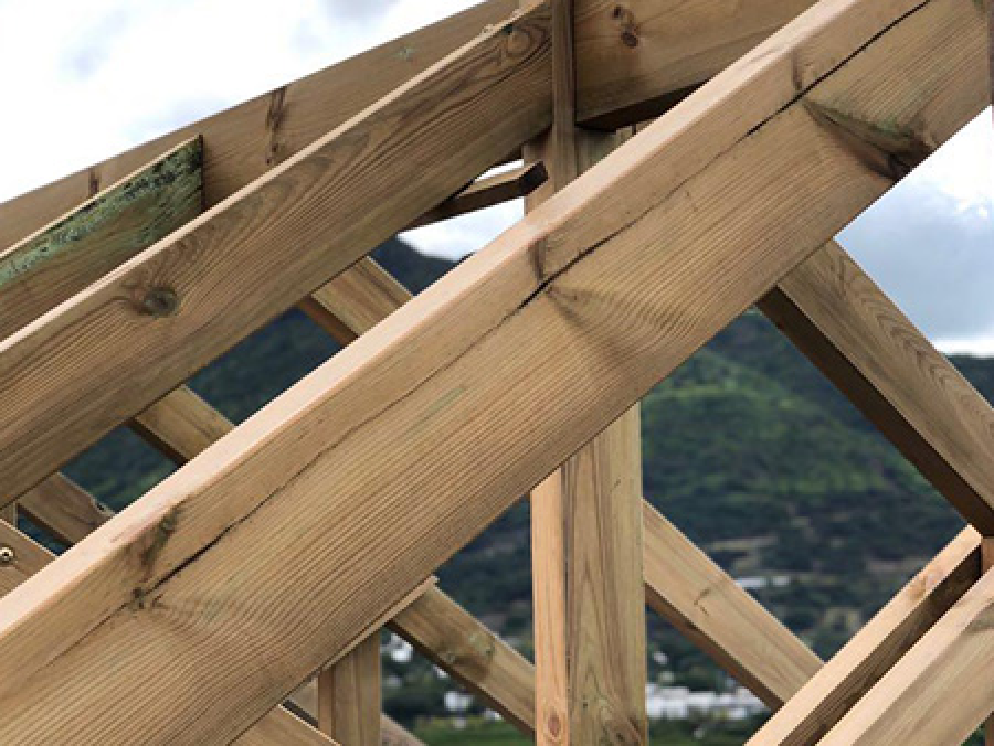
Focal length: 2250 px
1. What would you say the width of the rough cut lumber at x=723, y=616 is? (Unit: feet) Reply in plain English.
Around 0.3 feet across.
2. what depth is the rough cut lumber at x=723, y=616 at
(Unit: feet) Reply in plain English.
The camera is 9.3 feet from the rough cut lumber at x=723, y=616.
